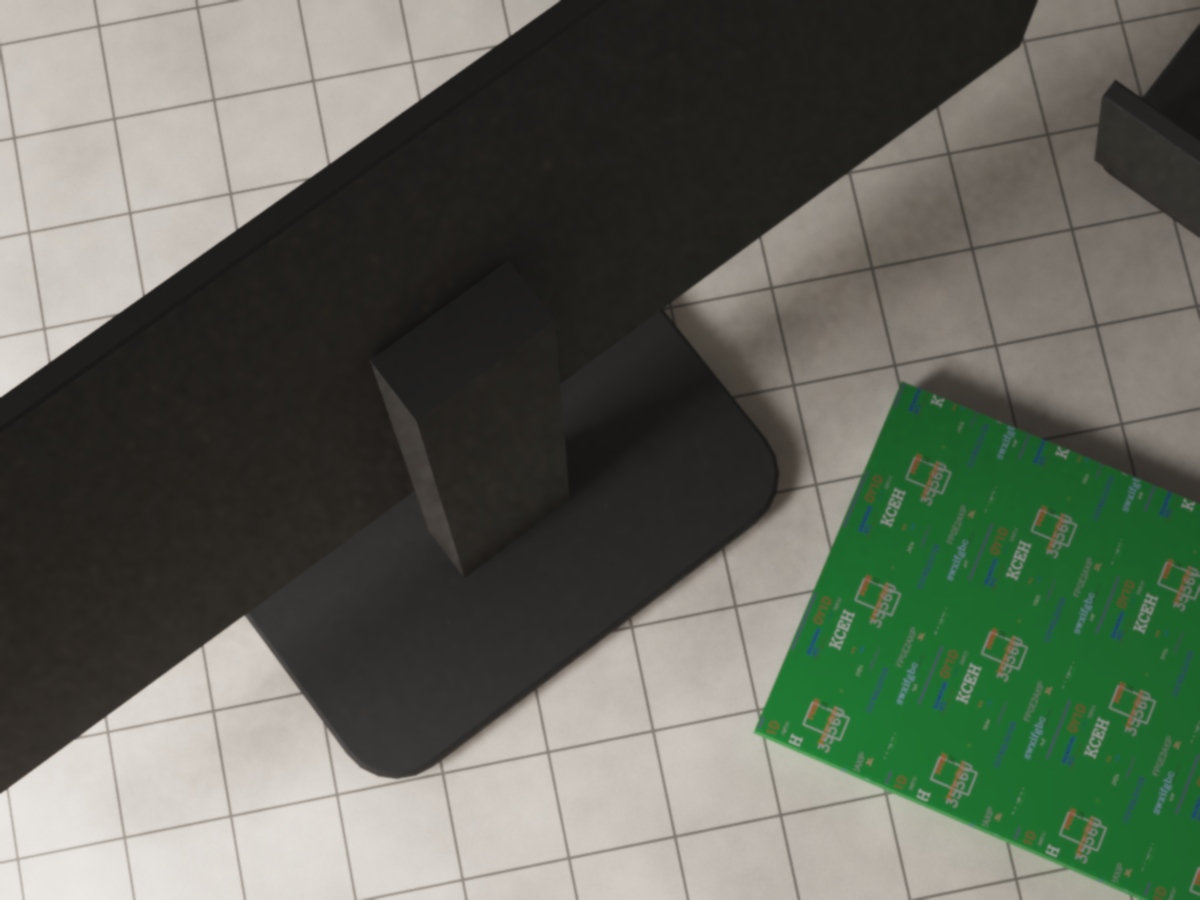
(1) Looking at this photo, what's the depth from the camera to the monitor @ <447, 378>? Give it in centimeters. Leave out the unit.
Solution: 83
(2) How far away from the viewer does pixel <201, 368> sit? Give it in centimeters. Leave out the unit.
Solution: 74
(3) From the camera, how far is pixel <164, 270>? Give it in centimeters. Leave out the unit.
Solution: 113
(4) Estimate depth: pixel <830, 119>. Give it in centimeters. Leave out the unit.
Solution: 96
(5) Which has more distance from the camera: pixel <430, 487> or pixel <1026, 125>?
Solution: pixel <1026, 125>
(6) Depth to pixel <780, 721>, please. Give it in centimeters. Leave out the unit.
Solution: 107
